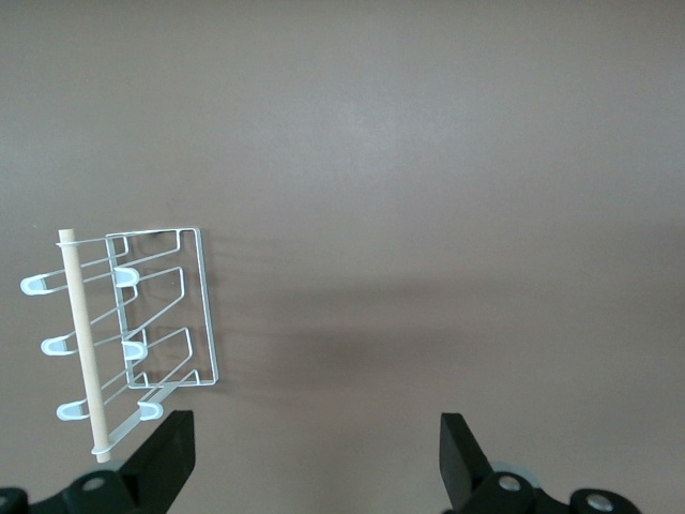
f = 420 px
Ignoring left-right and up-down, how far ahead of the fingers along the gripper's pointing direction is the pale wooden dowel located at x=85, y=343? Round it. ~0.25 meters
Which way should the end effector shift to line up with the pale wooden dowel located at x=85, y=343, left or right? Left
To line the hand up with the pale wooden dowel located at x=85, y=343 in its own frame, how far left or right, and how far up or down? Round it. Left: 0.26 meters / down: 0.04 meters
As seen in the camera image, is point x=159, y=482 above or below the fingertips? Below
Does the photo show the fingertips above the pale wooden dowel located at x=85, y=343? No
